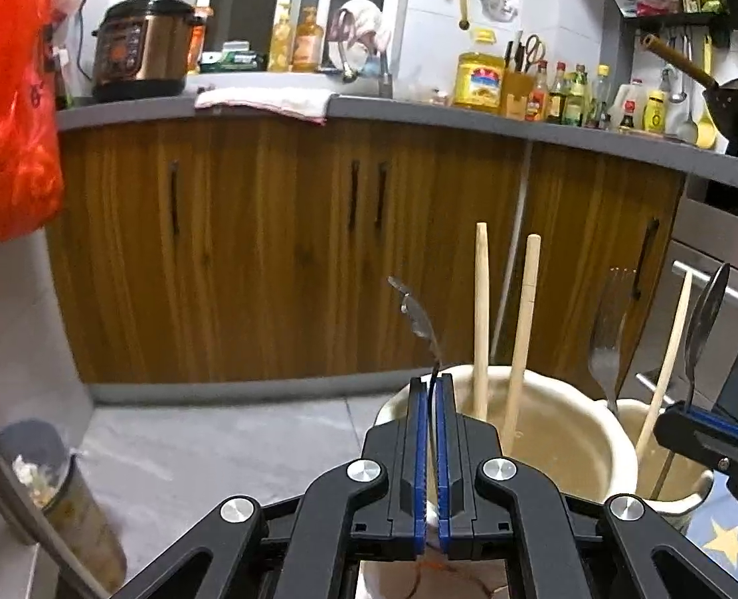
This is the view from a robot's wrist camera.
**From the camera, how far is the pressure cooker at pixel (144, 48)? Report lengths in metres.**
0.720 m

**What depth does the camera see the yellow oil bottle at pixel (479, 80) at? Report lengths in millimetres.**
1176 mm

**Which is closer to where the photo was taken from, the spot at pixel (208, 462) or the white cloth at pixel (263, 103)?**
The white cloth at pixel (263, 103)

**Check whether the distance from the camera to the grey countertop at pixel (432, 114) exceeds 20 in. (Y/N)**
Y

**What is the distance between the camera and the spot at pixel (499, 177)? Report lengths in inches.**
37.5 in

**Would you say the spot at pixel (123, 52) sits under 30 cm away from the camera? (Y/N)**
N

